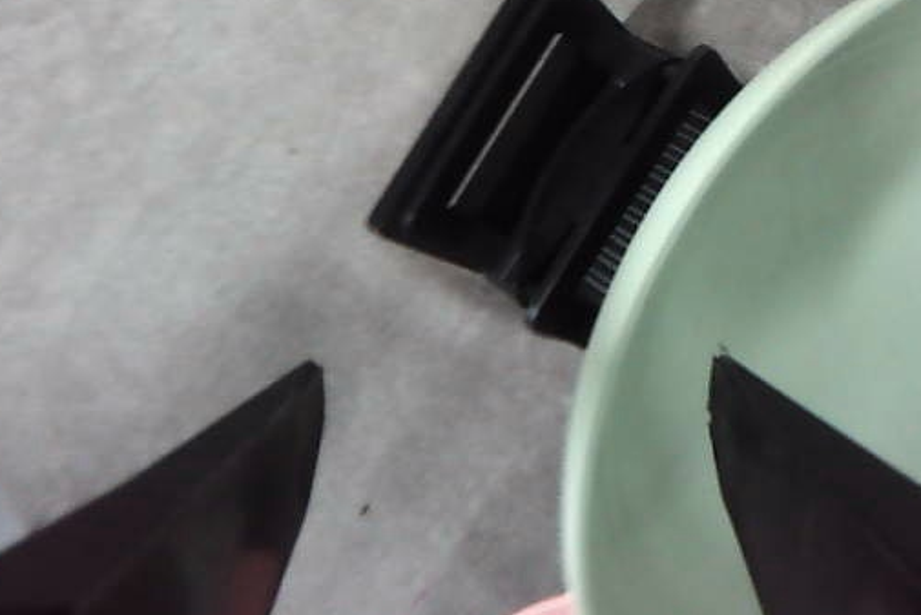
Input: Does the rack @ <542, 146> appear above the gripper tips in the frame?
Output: yes
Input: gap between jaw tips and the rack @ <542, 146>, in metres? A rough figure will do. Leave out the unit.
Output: 0.21
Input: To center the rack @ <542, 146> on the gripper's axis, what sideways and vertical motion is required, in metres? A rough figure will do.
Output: 0.01 to the right, then 0.03 down
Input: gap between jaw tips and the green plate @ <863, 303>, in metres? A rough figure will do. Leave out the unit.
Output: 0.11
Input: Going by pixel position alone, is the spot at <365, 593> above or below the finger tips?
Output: below
